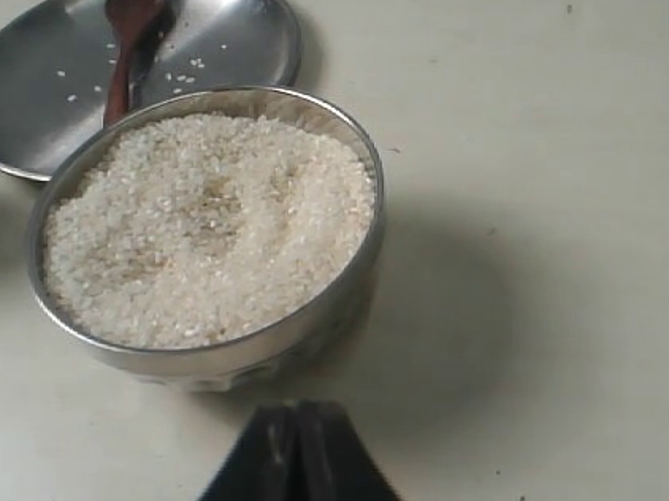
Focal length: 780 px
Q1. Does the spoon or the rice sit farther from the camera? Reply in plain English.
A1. I think the spoon.

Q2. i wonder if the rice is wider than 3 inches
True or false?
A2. true

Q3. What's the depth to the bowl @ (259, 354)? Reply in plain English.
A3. It's about 10.1 inches away.

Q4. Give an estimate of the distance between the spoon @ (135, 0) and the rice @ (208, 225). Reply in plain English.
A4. ~9.6 inches

